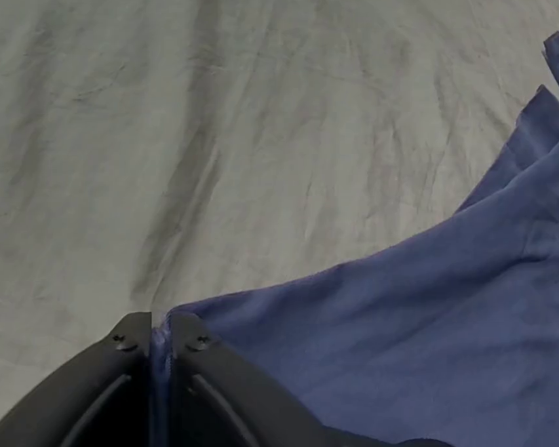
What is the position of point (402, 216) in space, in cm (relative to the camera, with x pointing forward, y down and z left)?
(18.9, -0.2, -6.4)

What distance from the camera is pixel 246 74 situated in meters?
0.19

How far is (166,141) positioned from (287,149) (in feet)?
0.19

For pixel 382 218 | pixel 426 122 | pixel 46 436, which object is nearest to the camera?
pixel 46 436

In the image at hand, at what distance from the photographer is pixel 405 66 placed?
0.756 feet

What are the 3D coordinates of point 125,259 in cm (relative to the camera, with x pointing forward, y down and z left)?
(14.1, 1.6, 6.1)

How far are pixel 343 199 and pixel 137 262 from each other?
0.327 ft

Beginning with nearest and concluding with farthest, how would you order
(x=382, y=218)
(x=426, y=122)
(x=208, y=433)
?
(x=208, y=433)
(x=382, y=218)
(x=426, y=122)

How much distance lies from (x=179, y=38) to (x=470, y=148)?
19.1 centimetres

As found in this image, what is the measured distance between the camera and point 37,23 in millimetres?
159

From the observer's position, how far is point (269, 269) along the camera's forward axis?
160 millimetres

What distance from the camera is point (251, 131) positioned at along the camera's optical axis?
0.18 metres

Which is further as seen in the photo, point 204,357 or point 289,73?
point 289,73

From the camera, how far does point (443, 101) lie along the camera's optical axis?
231mm

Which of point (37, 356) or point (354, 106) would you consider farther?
point (354, 106)

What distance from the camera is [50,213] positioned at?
13.5 cm

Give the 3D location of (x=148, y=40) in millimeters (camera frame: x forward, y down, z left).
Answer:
(177, -100, 68)

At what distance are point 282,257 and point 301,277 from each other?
0.01 meters

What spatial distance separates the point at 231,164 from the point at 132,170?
0.04m

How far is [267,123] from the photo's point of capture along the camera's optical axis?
0.596 ft

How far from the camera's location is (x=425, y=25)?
10.24 inches

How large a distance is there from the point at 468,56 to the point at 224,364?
0.29 meters

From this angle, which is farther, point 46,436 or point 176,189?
point 176,189
